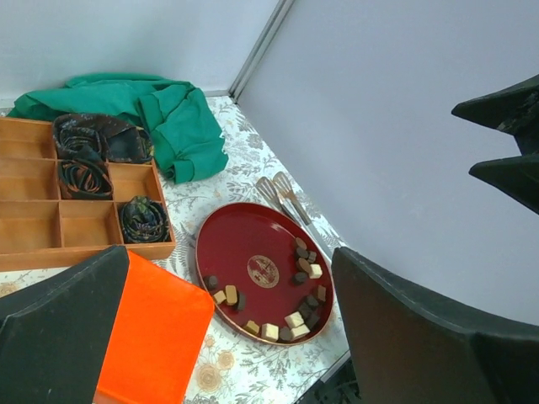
Does the red plate at (x=249, y=233) come in wider than 5.5 inches? (yes/no)
yes
If the red plate at (x=249, y=233) were pushed to the orange box at (x=165, y=313), would it move closer to the viewer or farther from the viewer?
closer
In this photo, with respect to the red plate at (x=249, y=233), does the orange box at (x=165, y=313) appear left or right?
left
Does the orange box at (x=165, y=313) need to move down or up in the image so that it reaches the red plate at (x=249, y=233)?
up
